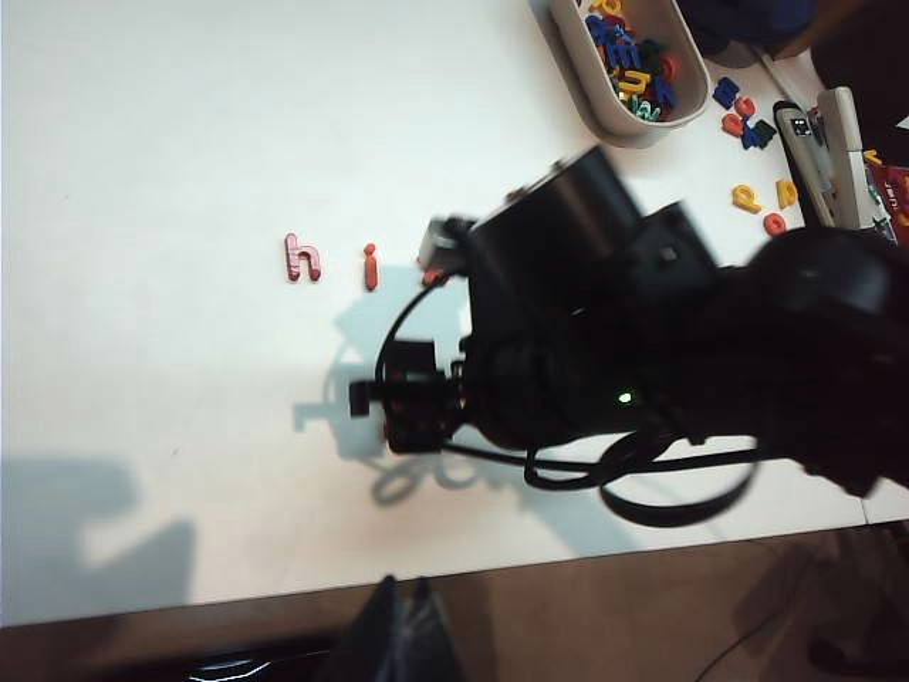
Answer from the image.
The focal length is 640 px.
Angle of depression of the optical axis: 62°
